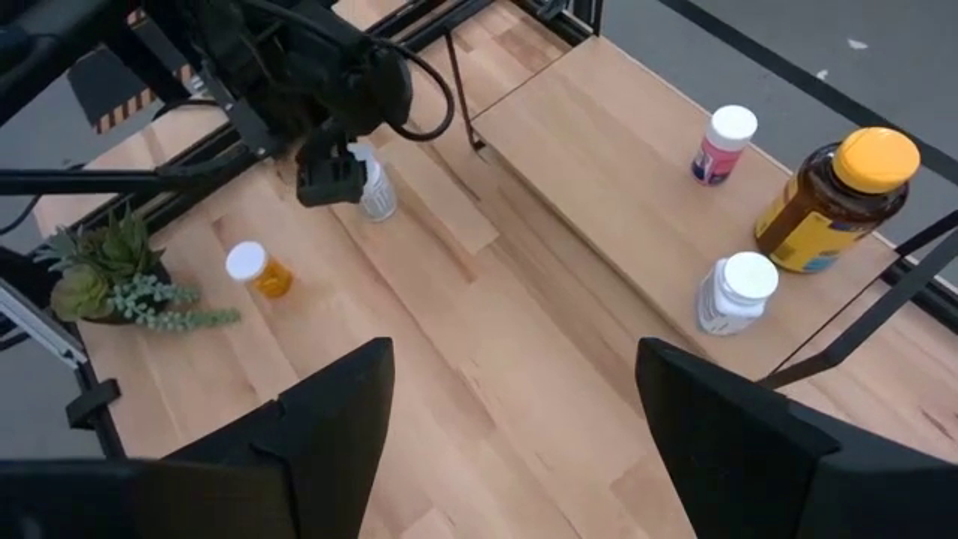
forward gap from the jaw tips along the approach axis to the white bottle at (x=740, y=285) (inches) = 10
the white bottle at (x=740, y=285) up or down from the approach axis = down
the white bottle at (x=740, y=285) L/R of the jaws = right
